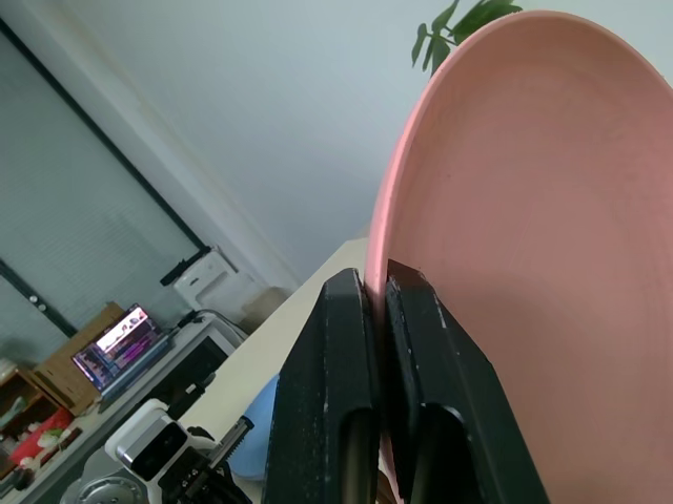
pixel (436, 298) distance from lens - 3 inches.
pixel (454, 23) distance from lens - 25 inches.
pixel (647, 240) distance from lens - 7 inches.
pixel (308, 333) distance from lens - 3 inches.
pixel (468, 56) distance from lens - 4 inches.
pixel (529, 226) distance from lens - 6 inches.
